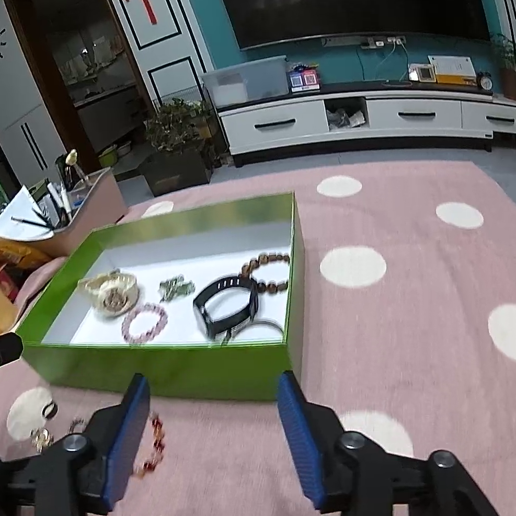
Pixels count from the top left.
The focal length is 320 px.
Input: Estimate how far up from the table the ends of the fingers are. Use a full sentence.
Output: To bring its tips level with the table, the hand must descend 11.3 cm.
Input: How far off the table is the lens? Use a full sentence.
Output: The camera is 22.1 cm above the table.
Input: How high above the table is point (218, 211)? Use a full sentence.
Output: Point (218, 211) is 6.2 cm above the table.
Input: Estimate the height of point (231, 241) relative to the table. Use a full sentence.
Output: Point (231, 241) is 2.1 cm above the table.
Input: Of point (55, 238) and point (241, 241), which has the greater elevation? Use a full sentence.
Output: Of point (55, 238) and point (241, 241), point (55, 238) is higher.
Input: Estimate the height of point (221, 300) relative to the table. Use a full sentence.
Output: Measured up from the table, point (221, 300) is at 0.0 cm.
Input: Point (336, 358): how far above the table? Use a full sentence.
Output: Relative to the table, the height of point (336, 358) is 0.0 cm.
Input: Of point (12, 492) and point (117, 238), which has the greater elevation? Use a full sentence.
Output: Of point (12, 492) and point (117, 238), point (12, 492) is higher.
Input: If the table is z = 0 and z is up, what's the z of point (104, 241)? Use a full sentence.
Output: Measured up from the table, point (104, 241) is at 5.4 cm.
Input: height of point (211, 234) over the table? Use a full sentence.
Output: Relative to the table, the height of point (211, 234) is 3.4 cm.
